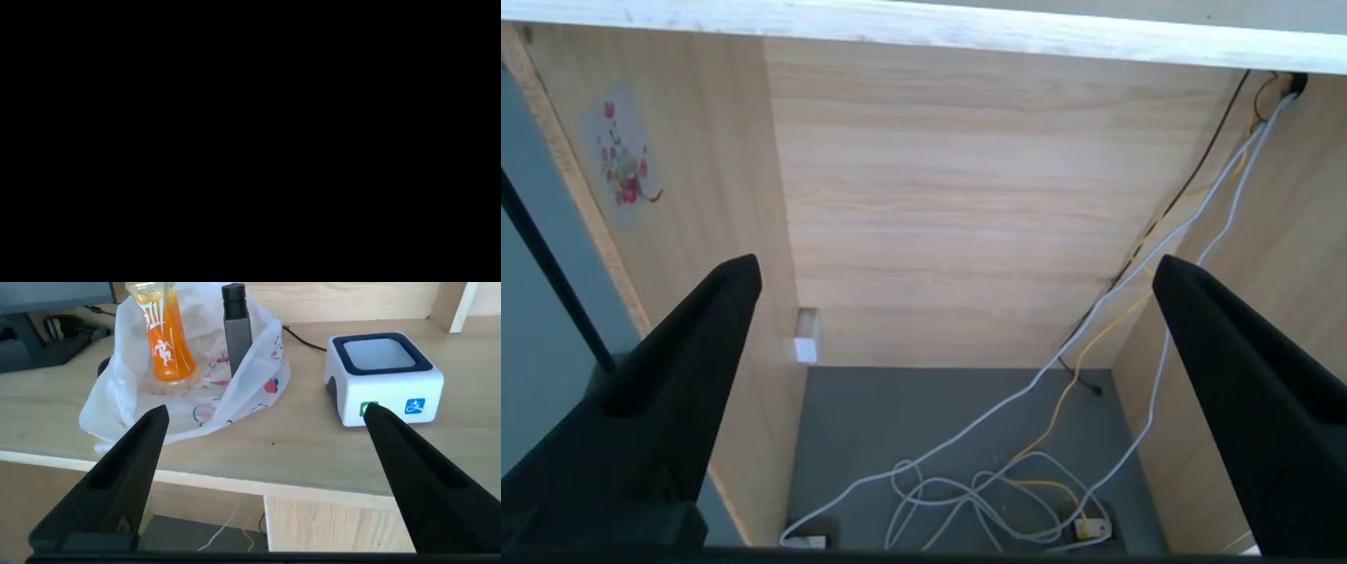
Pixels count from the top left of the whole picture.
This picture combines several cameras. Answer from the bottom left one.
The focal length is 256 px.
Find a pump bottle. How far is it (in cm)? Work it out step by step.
Position in the image: (237, 321)
Edges: (224, 331), (249, 327)
Apparent size = sqrt((249 - 224)^2 + (331 - 327)^2) = 25 px
True size ≈ 3.5 cm
Distance = focal length * true size / apparent size = 256 * 3.5 / 25 = 35.8 cm
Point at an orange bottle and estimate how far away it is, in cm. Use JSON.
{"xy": [160, 333], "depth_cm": 36.8}
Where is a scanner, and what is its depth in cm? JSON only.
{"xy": [384, 375], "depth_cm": 27.8}
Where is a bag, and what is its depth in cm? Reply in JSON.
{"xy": [227, 399], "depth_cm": 30.8}
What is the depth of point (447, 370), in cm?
38.8
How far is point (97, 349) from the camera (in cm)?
63.6
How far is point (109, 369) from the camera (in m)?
0.369
